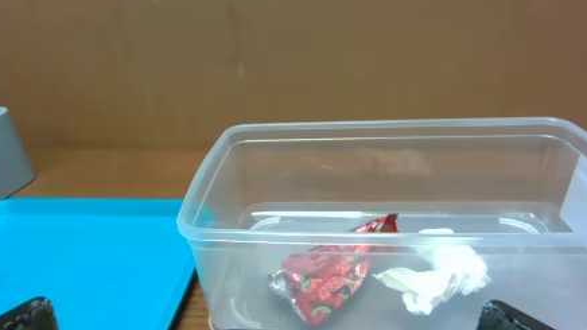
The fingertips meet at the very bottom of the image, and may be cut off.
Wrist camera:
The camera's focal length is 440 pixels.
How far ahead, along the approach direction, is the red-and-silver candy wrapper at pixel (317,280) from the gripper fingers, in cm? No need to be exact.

~15 centimetres.

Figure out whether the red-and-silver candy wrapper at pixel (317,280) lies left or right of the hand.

Right.

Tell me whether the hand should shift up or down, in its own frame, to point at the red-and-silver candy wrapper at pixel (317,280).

Down.

